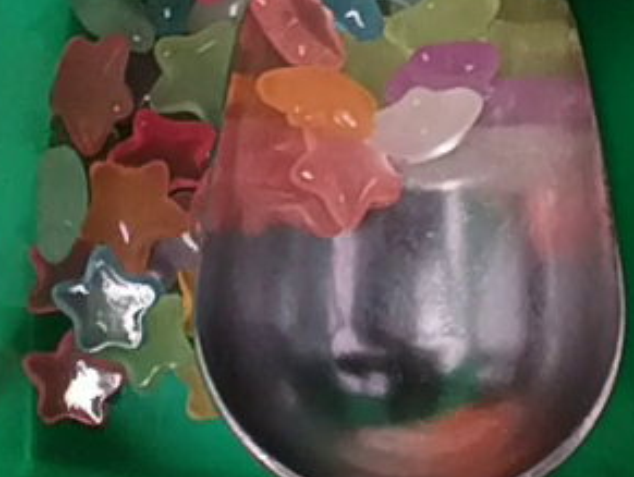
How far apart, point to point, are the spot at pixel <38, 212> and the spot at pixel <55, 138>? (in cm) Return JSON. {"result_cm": 1.4}
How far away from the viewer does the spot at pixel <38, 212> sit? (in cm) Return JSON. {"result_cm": 13.4}
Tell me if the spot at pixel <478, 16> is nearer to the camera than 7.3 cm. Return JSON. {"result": false}
